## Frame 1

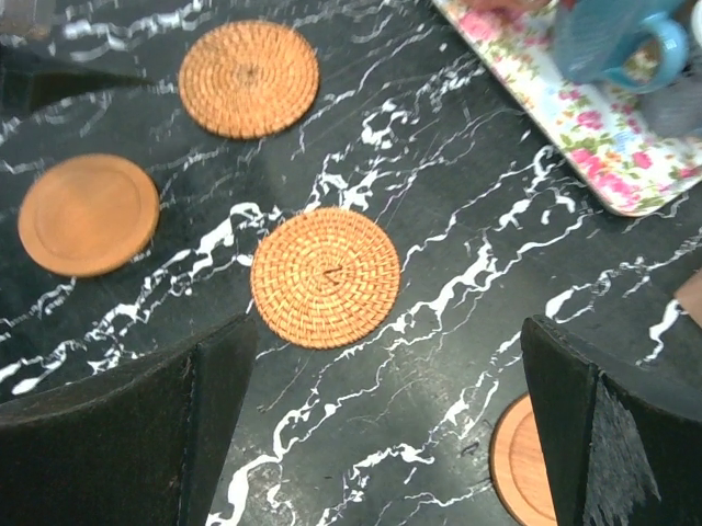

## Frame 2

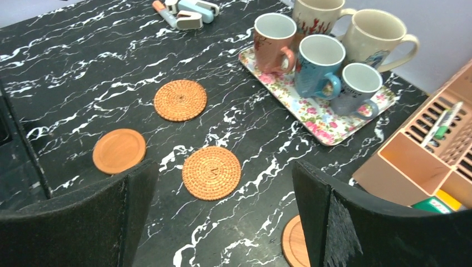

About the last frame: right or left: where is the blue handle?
right
